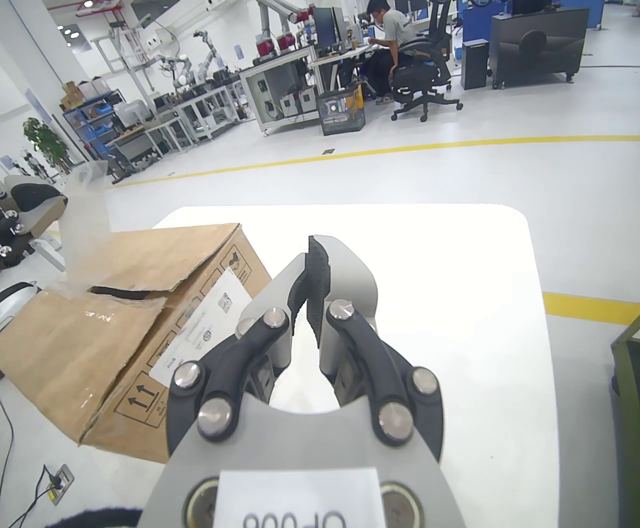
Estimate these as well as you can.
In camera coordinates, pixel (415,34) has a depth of 257 centimeters.
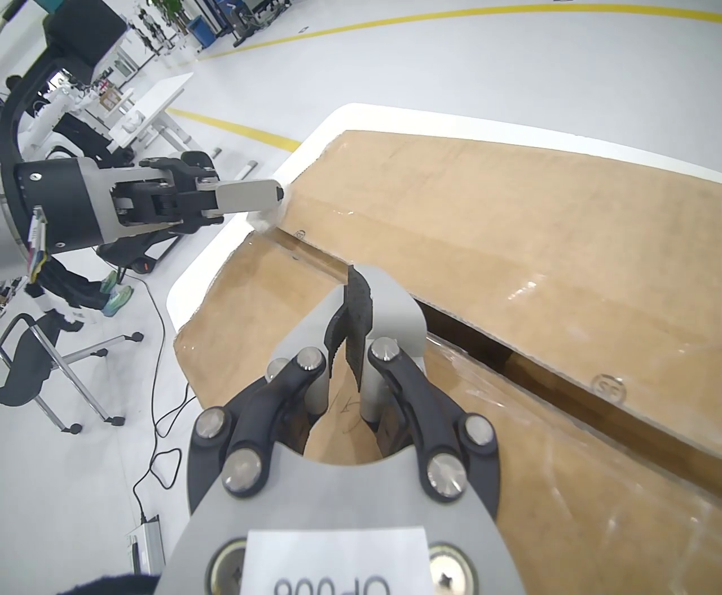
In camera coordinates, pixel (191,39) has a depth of 495 centimeters.
